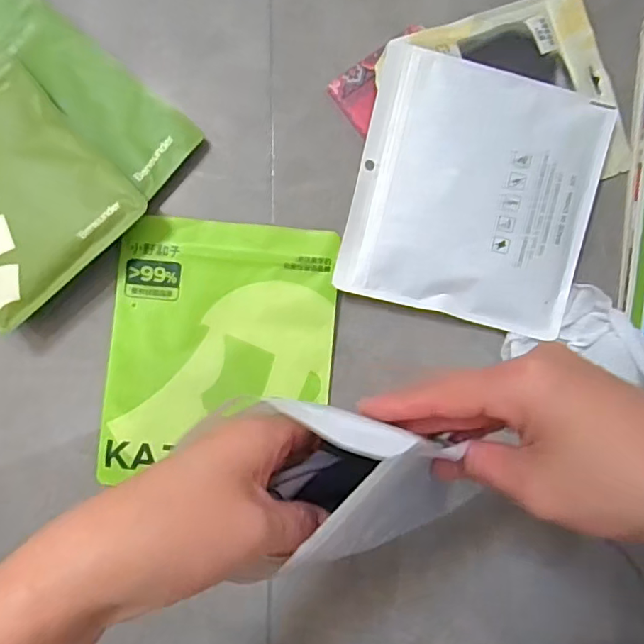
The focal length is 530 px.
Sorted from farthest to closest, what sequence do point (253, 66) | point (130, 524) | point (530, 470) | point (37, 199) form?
point (253, 66)
point (37, 199)
point (530, 470)
point (130, 524)

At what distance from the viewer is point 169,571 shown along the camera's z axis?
0.18 meters

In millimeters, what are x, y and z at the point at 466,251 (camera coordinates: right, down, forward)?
(111, -54, 407)

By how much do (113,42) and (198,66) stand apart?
7.0 centimetres

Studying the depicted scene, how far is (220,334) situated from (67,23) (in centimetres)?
27.5

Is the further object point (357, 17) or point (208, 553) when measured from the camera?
point (357, 17)

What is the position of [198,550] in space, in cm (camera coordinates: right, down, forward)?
(-4.3, 8.0, 18.5)

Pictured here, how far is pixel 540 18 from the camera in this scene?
0.43 meters

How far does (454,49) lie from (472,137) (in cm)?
7.3

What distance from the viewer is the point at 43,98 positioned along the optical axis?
1.360 ft

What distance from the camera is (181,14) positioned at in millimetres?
444

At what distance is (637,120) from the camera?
1.409 ft

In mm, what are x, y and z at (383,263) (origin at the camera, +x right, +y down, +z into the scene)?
(47, -45, 406)

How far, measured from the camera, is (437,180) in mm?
405

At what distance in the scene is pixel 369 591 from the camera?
413 millimetres

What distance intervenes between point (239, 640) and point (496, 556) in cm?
21.4

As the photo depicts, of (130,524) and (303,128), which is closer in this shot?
(130,524)

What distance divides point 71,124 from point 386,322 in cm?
28.5

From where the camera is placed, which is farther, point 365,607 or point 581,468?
point 365,607

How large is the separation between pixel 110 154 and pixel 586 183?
0.37m

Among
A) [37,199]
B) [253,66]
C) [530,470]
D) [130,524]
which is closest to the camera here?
[130,524]

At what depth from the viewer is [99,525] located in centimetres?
18.0

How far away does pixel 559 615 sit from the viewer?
1.412ft
